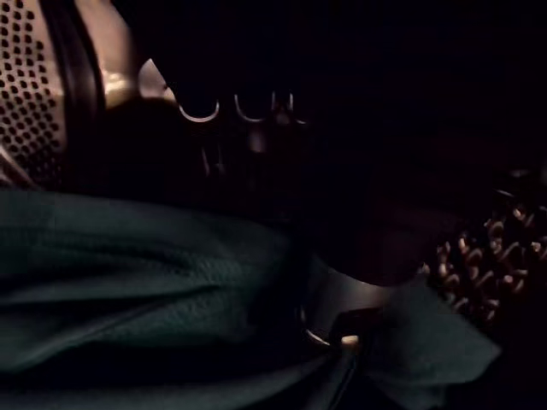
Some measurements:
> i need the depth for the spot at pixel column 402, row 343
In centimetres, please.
8.8 cm
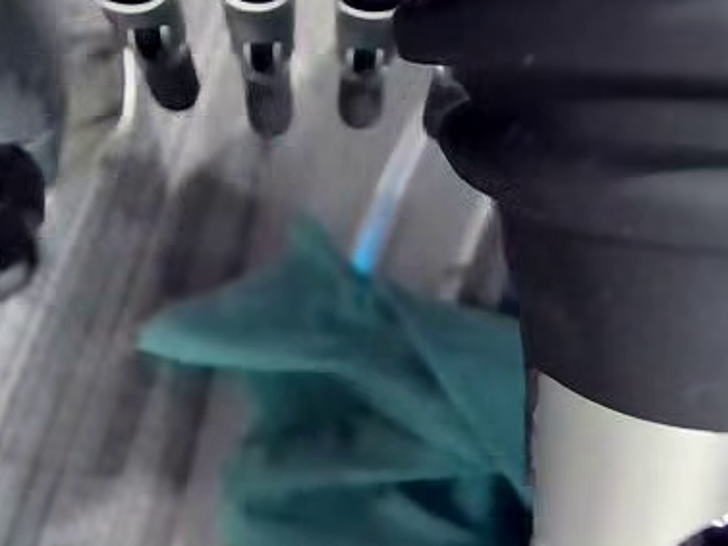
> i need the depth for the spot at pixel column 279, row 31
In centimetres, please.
13.4 cm
